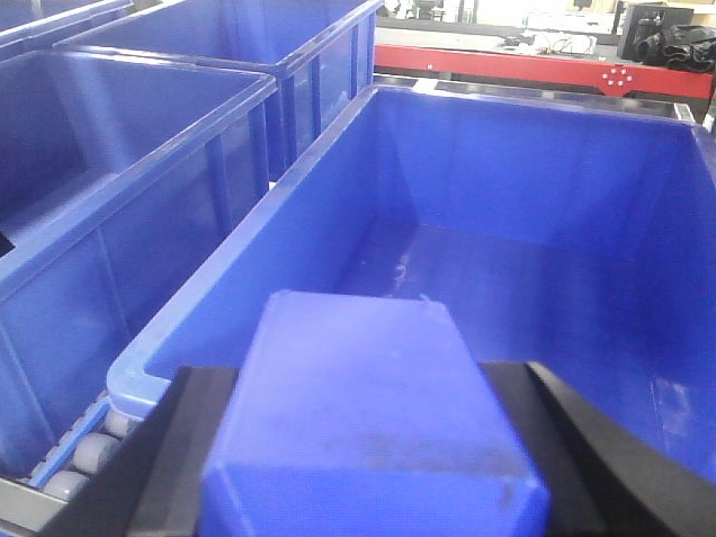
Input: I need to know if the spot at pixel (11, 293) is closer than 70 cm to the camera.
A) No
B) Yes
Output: B) Yes
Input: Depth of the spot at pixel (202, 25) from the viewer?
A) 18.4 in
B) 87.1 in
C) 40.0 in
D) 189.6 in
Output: C) 40.0 in
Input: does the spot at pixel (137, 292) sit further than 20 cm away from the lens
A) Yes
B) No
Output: A) Yes
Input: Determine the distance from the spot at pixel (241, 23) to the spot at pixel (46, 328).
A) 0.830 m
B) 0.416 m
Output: A) 0.830 m
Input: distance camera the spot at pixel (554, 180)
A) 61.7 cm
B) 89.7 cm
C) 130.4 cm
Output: A) 61.7 cm
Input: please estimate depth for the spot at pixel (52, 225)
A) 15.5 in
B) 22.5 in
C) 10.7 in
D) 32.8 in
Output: A) 15.5 in
